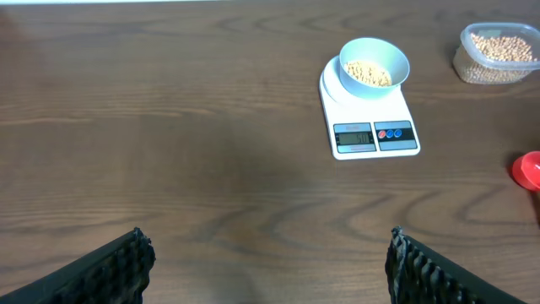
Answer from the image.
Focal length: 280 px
Operator: What is the forward (approach-axis) distance from the jaw tips to the scale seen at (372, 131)? Give it in millimetres.
Robot: For the fingertips to be even with the scale, the arm must advance 374 millimetres.
Operator: sideways offset the scale vs gripper
Give it in millimetres.
Robot: To be in line with the scale, the fingertips should slide 174 millimetres right.
